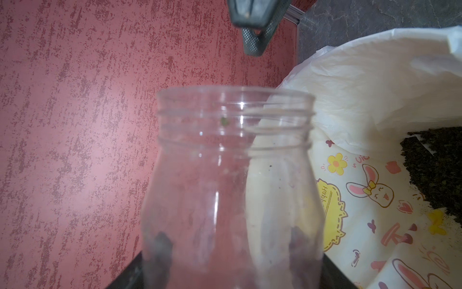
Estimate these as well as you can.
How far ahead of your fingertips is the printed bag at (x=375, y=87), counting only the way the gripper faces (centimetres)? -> 12.6 centimetres
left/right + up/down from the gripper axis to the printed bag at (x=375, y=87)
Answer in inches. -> Right: 6.4 inches / up: 2.3 inches
